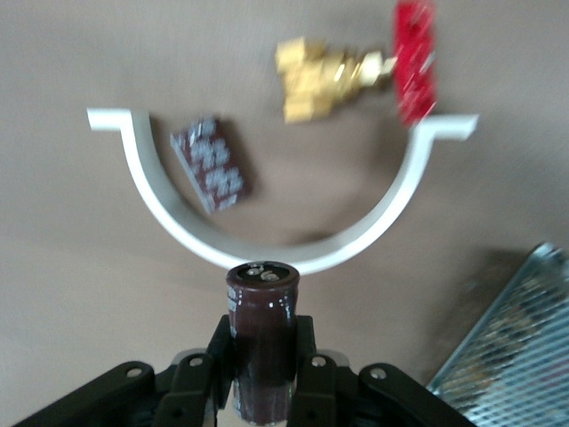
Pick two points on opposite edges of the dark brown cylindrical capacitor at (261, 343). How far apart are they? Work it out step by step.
Real size ≈ 2.4 cm
Opposite edges: (234, 343), (294, 343)
Apparent size = 294 - 234 = 60 px
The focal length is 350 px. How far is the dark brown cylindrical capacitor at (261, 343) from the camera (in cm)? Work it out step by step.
Depth = focal length × real size / apparent size = 350 × 2.4 / 60 = 14.0 cm
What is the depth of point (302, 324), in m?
0.15
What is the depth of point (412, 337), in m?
0.23
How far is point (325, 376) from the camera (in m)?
0.11
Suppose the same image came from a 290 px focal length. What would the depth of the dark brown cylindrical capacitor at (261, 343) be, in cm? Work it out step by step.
Depth = focal length × real size / apparent size = 290 × 2.4 / 60 = 11.6 cm
